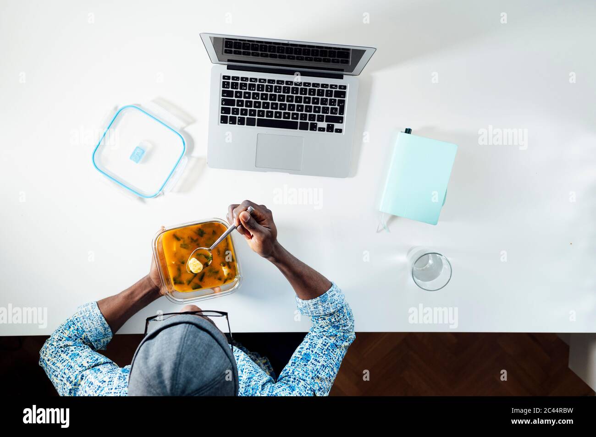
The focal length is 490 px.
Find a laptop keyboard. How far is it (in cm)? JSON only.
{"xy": [282, 104], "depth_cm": 106.7}
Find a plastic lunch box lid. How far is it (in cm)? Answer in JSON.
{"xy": [139, 151], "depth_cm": 107.1}
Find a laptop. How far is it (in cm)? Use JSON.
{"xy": [282, 105], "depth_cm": 106.7}
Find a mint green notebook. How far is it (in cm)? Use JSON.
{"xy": [418, 178], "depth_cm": 106.8}
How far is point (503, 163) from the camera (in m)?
1.125
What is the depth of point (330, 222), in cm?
111.0
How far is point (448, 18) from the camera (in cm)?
110.4
